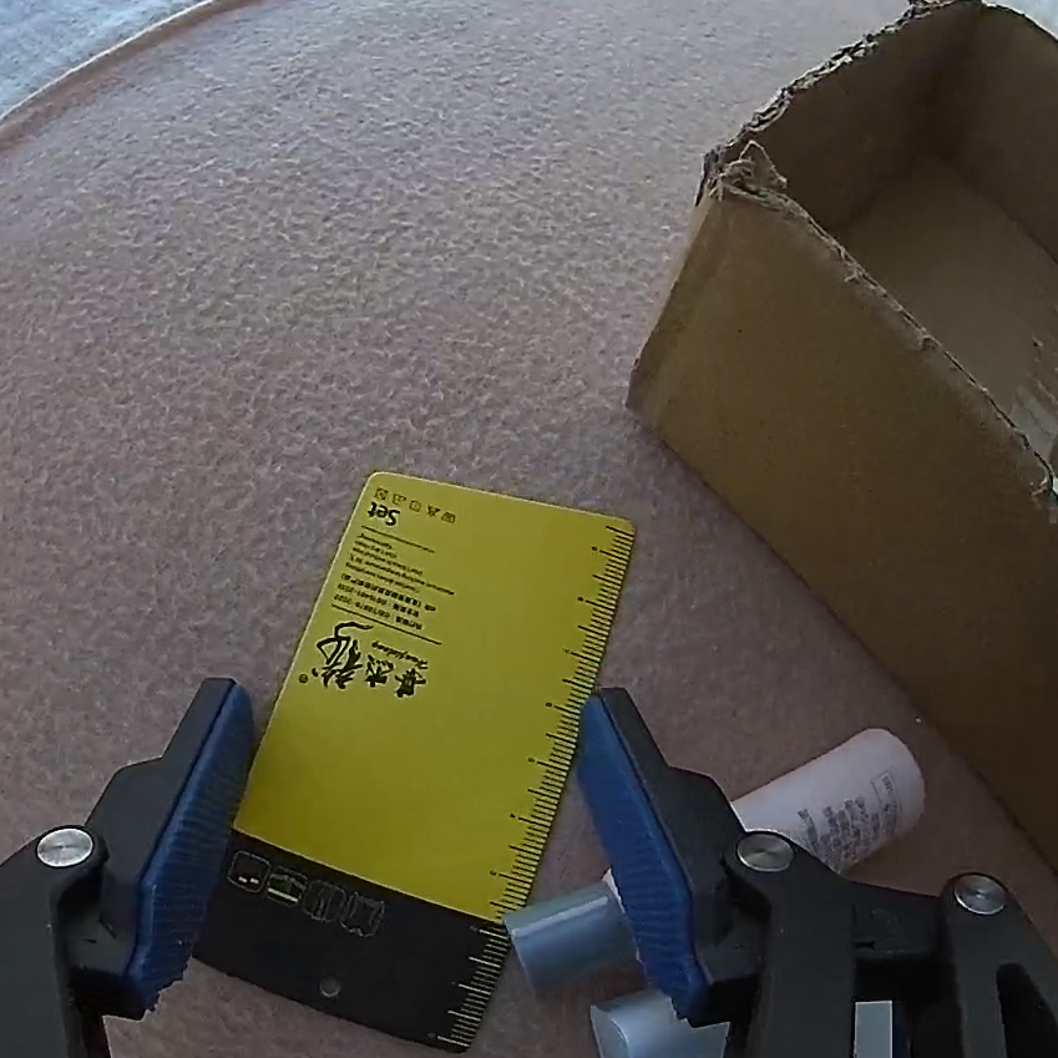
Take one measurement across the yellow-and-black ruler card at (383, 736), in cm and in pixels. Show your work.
Physical span: about 5.0 cm
Edge pixels: (276, 701), (560, 794)
Apparent span = sqrt((560 - 276)^2 + (794 - 701)^2) = 299 px
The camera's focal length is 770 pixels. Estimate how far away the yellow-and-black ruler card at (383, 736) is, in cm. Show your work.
Distance = focal length * physical span / apparent span = 770 * 5.0 / 299 = 12.9 cm
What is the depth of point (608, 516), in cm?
13.9
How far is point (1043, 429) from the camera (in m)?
0.144
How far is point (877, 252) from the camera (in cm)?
16.4
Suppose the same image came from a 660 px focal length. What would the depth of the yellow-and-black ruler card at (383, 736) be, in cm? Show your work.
Distance = focal length * physical span / apparent span = 660 * 5.0 / 299 = 11.0 cm
